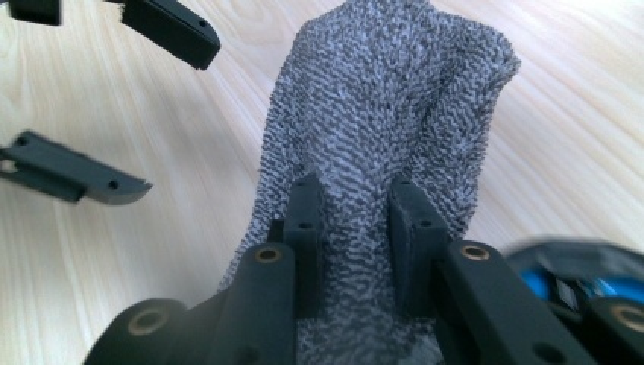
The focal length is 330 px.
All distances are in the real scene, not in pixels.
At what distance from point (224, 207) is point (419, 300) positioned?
0.130 metres

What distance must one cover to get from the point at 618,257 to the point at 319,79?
0.404ft

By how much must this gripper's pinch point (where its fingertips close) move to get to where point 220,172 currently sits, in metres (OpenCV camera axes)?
(-0.067, -0.012, 0.078)

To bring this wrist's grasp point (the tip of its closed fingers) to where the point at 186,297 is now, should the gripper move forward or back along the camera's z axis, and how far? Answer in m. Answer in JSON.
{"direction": "forward", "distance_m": 0.050}

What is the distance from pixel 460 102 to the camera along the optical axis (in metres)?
0.088

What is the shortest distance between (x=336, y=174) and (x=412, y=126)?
2.4 cm

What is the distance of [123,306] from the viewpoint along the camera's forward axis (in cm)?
16.4

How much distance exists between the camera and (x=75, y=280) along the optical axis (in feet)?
0.565

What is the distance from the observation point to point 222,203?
7.17 inches

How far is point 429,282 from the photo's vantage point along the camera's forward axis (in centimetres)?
7.5

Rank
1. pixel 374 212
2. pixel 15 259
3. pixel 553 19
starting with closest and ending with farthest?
pixel 374 212, pixel 15 259, pixel 553 19

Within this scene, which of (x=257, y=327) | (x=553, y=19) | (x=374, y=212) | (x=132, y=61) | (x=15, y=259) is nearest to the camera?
(x=257, y=327)

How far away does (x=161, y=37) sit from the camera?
0.494ft

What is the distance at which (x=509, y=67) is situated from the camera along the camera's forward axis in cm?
8.9

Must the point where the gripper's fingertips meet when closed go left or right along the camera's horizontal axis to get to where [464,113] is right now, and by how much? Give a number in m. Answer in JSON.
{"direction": "right", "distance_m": 0.029}

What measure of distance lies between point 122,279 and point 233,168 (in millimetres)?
81

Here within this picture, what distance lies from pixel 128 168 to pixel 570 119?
0.256 metres

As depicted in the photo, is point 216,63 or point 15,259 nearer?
point 15,259

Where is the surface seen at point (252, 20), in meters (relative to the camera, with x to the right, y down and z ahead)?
(-0.051, -0.119, 0.243)

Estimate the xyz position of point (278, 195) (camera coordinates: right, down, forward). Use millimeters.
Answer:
(-13, 4, 98)

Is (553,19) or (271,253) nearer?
(271,253)

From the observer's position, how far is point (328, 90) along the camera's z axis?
0.091 metres

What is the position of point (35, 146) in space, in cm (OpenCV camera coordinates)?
(-8.8, -1.1, 10.1)

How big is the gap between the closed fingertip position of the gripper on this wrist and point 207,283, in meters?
0.094

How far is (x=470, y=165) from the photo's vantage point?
0.090 meters

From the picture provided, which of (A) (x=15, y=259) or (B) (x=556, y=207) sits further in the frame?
(A) (x=15, y=259)

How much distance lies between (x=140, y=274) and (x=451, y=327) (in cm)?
16.1
